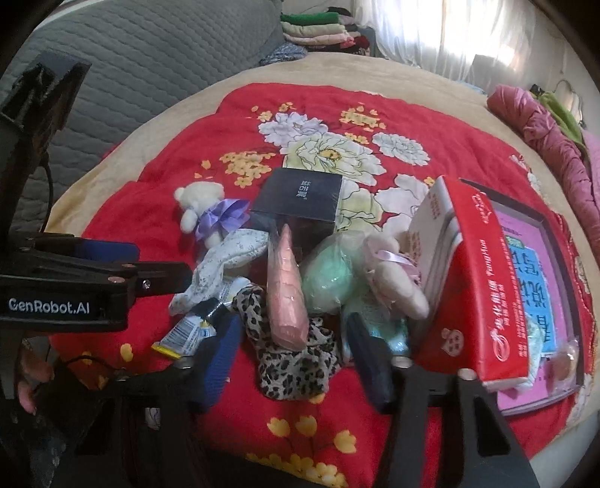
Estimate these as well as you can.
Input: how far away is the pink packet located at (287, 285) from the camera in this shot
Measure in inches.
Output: I'd say 5.8 in.
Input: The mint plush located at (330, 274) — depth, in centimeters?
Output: Around 16.3 cm.
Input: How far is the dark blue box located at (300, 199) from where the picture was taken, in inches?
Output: 7.7 in or so.
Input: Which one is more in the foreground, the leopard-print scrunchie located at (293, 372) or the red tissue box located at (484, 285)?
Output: Should be the red tissue box.
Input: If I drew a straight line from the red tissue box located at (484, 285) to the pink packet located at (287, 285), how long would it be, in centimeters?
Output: Roughly 13.0 cm in a straight line.
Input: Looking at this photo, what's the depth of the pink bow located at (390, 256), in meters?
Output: 0.143 m or so.
